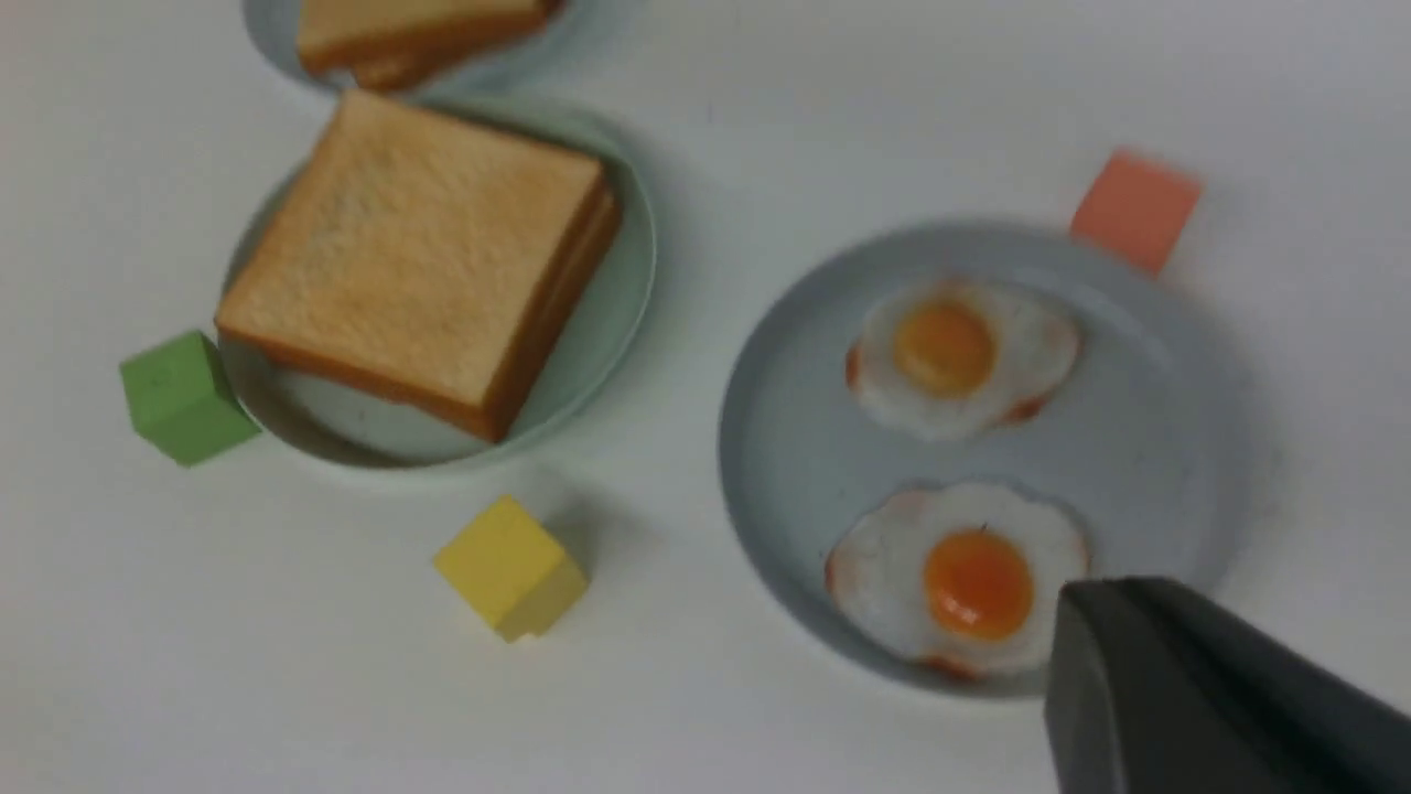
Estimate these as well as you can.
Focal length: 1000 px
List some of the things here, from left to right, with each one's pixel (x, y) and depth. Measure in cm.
1. green cube: [180, 397]; 38.9 cm
2. light green plate: [327, 421]; 41.5 cm
3. toasted bread slice: [422, 258]; 39.5 cm
4. yellow cube: [509, 569]; 34.1 cm
5. fried egg: [952, 360]; 38.5 cm
6. fried egg: [962, 580]; 34.6 cm
7. gray plate: [1146, 441]; 37.0 cm

